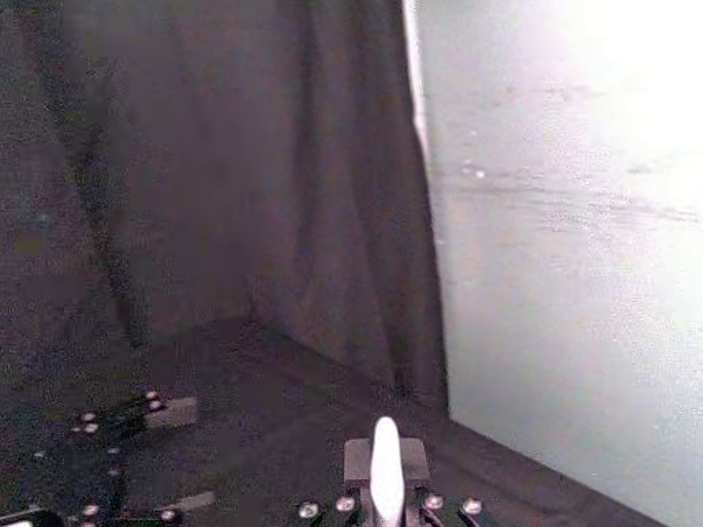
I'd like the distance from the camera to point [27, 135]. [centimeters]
66 cm.
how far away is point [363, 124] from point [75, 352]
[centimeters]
54 cm.
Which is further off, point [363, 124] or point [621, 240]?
Point [363, 124].
